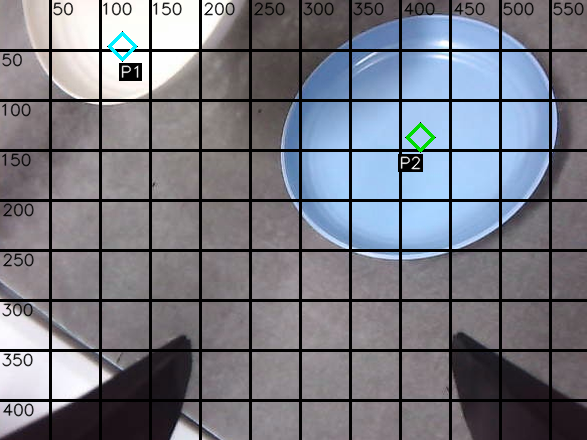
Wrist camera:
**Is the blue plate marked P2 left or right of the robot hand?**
The side of the gripper that the blue plate marked P2 is on is the right.

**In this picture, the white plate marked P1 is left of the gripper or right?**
Relative to the gripper, the white plate marked P1 is on the left.

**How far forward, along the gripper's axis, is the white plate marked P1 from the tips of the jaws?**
The approach depth from the fingertips to the white plate marked P1 is about 0.262 m.

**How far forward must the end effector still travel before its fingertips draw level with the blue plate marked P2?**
Along where the gripper points, the separation between its tips and the blue plate marked P2 is 0.254 m.

